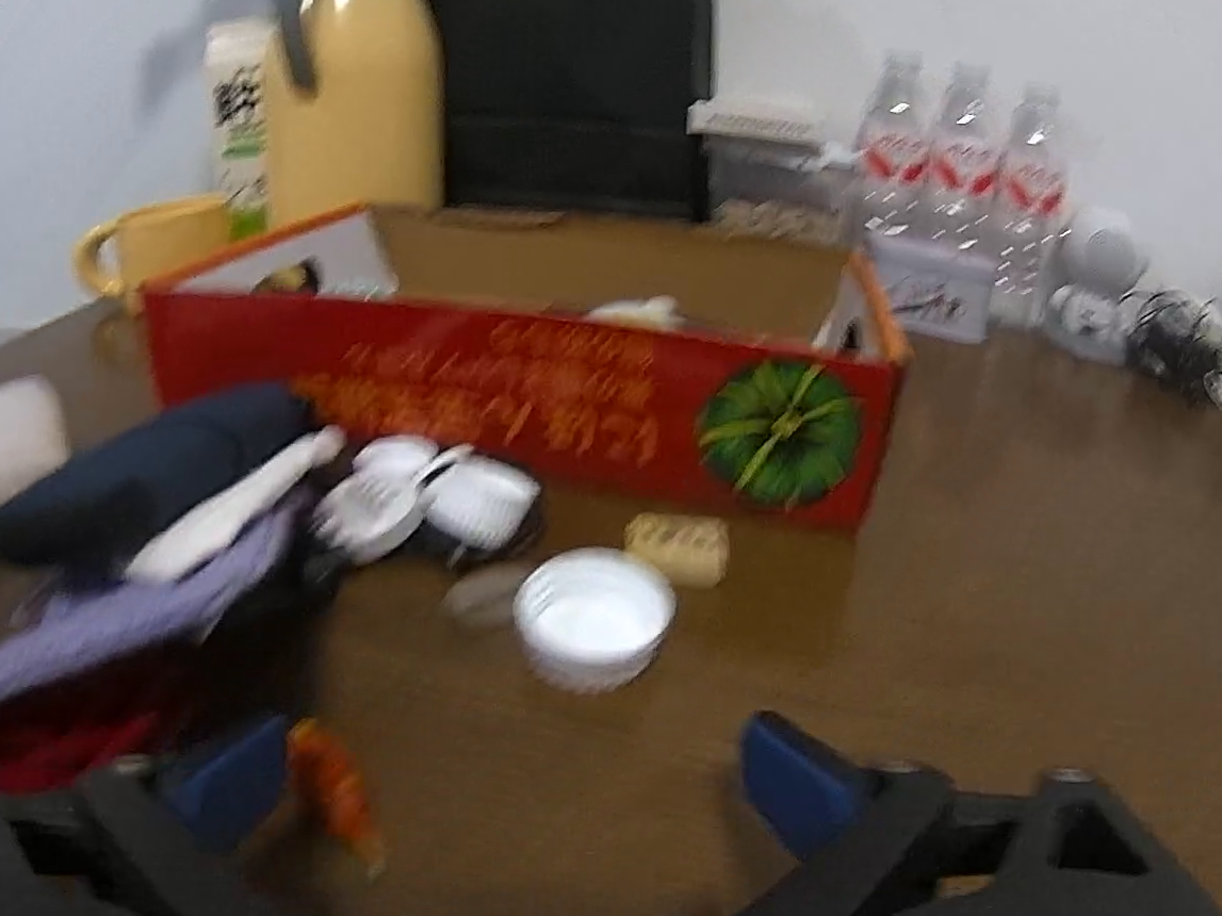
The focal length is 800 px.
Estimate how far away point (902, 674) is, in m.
0.22
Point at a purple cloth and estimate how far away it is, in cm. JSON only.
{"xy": [114, 639], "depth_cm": 14.1}
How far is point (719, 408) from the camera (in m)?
0.27
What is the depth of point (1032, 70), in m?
0.49
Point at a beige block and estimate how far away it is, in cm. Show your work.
Position in the image: (679, 549)
Opposite edges: (623, 547), (728, 555)
Size in pixels = sqrt((728 - 623)**2 + (555 - 547)**2) = 105 px
True size ~ 3.4 cm
Depth = focal length * true size / size in pixels = 800 * 3.4 / 105 = 25.9 cm
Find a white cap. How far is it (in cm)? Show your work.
Position in the image: (593, 618)
Opposite edges: (522, 581), (655, 655)
Size in pixels = sqrt((655 - 522)**2 + (655 - 581)**2) = 152 px
True size ~ 4.3 cm
Depth = focal length * true size / size in pixels = 800 * 4.3 / 152 = 22.6 cm
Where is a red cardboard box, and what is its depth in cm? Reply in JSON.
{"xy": [519, 405], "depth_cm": 29.5}
